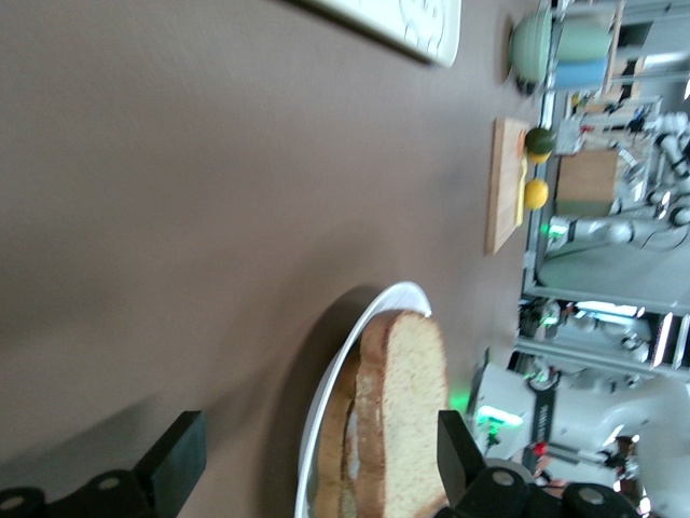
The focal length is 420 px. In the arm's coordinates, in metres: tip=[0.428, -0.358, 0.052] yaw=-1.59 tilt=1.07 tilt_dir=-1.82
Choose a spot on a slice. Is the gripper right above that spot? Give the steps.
Slice: at (404, 421)
Where the gripper would land: (210, 381)
Offset right in the image ≈ 0.099 m
Offset up in the image ≈ -0.068 m
Image right, in the arm's axes = (cos(yaw), sin(yaw)) = (cos(-1.59), sin(-1.59)) = (-0.019, -1.000)
Image up, in the arm's axes = (-sin(yaw), cos(yaw)) = (1.000, -0.019)
Move = offset right × image right + offset up × image up = 0.099 × (-0.019, -1.000) + (-0.068) × (1.000, -0.019) = (-0.070, -0.098) m
Goal = tip + move = (0.428, -0.358) + (-0.070, -0.098) = (0.358, -0.456) m
Length of the move = √((-0.070)² + (-0.098)²) = 0.120 m
Lined up (within 0.02 m)? 0.120 ≥ 0.02, so no
